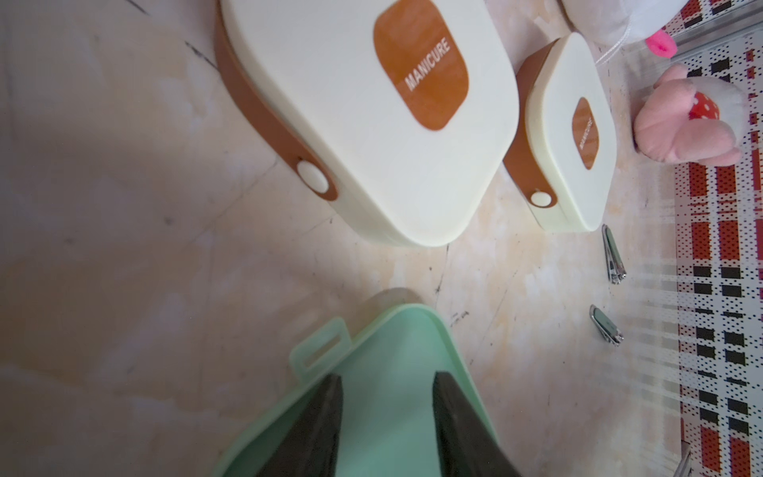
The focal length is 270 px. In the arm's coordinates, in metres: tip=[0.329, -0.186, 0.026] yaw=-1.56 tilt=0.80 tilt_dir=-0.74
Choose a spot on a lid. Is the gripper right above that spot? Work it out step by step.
Lid: at (392, 350)
Where the gripper would land: (370, 377)
Error right in the picture ≈ 0.011 m
Error up in the picture ≈ 0.008 m
Picture right, in the arm's axes = (cos(yaw), sin(yaw)) = (cos(-1.56), sin(-1.56)) = (0.011, -1.000)
Picture up, in the arm's axes = (-sin(yaw), cos(yaw)) = (1.000, 0.011)
Move = error right × picture right + error up × picture up = 0.011 × (0.011, -1.000) + 0.008 × (1.000, 0.011) = (0.008, -0.011) m
Target = tip + move = (0.329, -0.186) + (0.008, -0.011) = (0.337, -0.197) m
Length of the move = √(0.008² + (-0.011)²) = 0.014 m
Lined up (within 0.02 m)? 0.014 < 0.02, so yes
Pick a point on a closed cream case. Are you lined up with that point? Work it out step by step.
Closed cream case: at (372, 124)
Where the gripper would land: (370, 377)
Error right in the picture ≈ -0.015 m
Error up in the picture ≈ 0.080 m
Picture right, in the arm's axes = (cos(yaw), sin(yaw)) = (cos(-1.56), sin(-1.56)) = (0.011, -1.000)
Picture up, in the arm's axes = (-sin(yaw), cos(yaw)) = (1.000, 0.011)
Move = error right × picture right + error up × picture up = -0.015 × (0.011, -1.000) + 0.080 × (1.000, 0.011) = (0.080, 0.016) m
Target = tip + move = (0.329, -0.186) + (0.080, 0.016) = (0.409, -0.170) m
Length of the move = √(0.080² + 0.016²) = 0.082 m
Lined up (within 0.02 m)? 0.082 ≥ 0.02, so no
